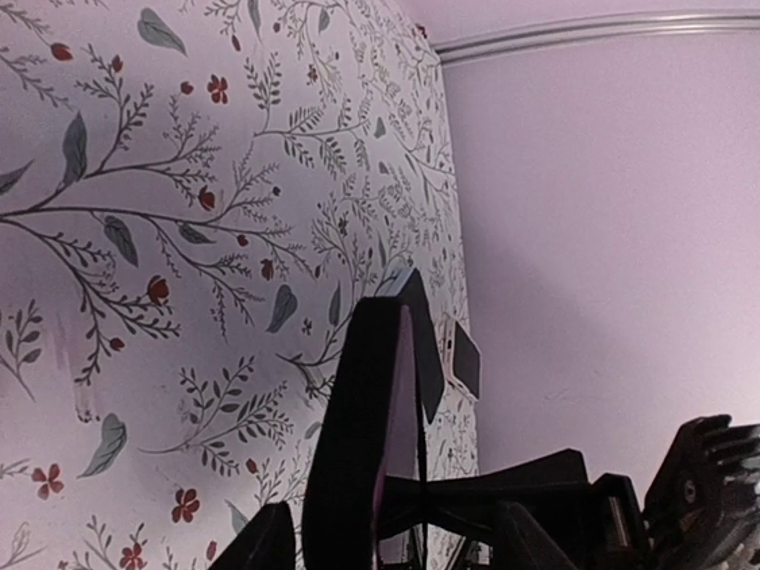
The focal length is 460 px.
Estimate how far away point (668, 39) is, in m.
0.564
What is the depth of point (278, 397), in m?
0.245
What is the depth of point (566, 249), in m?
0.660
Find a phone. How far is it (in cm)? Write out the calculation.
Location: (459, 349)
Opposite edges: (461, 324), (461, 391)
Size in the image = 391 - 324 = 67 px
True size ≈ 8.4 cm
Depth = focal length * true size / size in the image = 460 * 8.4 / 67 = 57.7 cm
